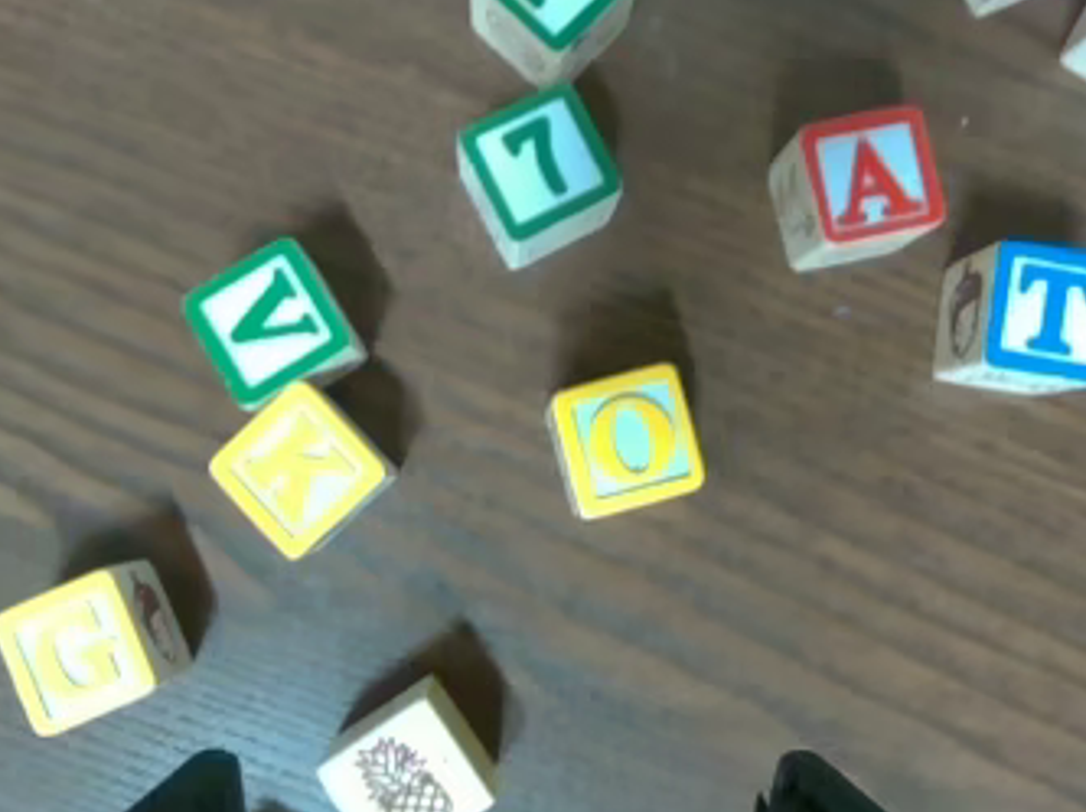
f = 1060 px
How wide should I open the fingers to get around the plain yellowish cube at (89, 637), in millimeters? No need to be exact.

38 mm

